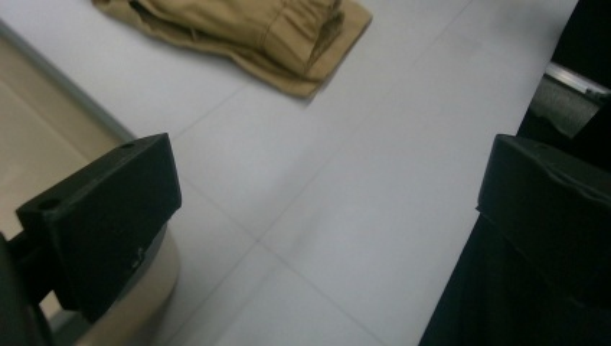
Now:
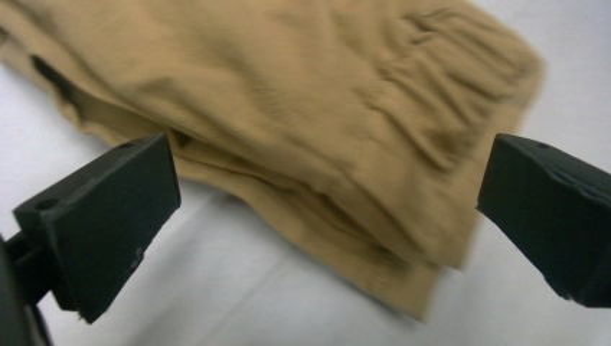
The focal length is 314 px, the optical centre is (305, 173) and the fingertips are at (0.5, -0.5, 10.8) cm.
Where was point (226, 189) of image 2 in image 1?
[220, 50]
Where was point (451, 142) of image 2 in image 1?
[312, 26]
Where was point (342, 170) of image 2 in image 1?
[266, 28]
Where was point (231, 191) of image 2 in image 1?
[223, 53]
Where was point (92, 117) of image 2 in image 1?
[157, 28]
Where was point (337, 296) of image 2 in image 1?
[271, 95]
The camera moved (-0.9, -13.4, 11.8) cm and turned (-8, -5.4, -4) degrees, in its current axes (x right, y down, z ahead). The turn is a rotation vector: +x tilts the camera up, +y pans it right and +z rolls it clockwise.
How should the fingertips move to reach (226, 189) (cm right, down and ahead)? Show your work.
Match in image 1: (220, 50)
Lens distortion: small
With the camera's turn undone = (220, 50) rotated by (8, 5.4, 4) degrees = (257, -6)
Parallax in y = -6 − 189 = -195 px
Pixels from centre = -6 − 173 = -179 px
Depth = (focal length × move down − pixels from centre × move ahead) / parallax = (314 × (-13.4) − (-179) × 11.8) / (-195) = (-4207.6 − (-2112.2)) / (-195) = -2095.4 / (-195) = 10.7 cm
Right of the camera = (x − centre x) × depth / focal length = (226 − 305) × 10.7 / 314 = -2.7 cm
Down from the camera = (y − centre y) × depth / focal length = (189 − 173) × 10.7 / 314 = 0.5 cm
From the fingertips = (right, down, depth) − fingertips = (-2.7, 0.5, 10.7) − (0.5, -0.5, 10.8) = (-3.2, 1.0, -0.1) cm
Is that point where the fingertips would close? maybe
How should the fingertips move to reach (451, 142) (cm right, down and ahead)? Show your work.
Match in image 1: (312, 26)
Lens distortion: small
With the camera's turn undone = (312, 26) rotated by (8, 5.4, 4) degrees = (356, -31)
Parallax in y = -31 − 142 = -173 px
Pixels from centre = -31 − 173 = -204 px
Depth = (focal length × move down − pixels from centre × move ahead) / parallax = (314 × (-13.4) − (-204) × 11.8) / (-173) = (-4207.6 − (-2407.2)) / (-173) = -1800.4 / (-173) = 10.4 cm
Right of the camera = (x − centre x) × depth / focal length = (451 − 305) × 10.4 / 314 = 4.8 cm
Down from the camera = (y − centre y) × depth / focal length = (142 − 173) × 10.4 / 314 = -1.0 cm
From the fingertips = (right, down, depth) − fingertips = (4.8, -1.0, 10.4) − (0.5, -0.5, 10.8) = (4.3, -0.5, -0.4) cm
Is that point where the fingertips would close? maybe
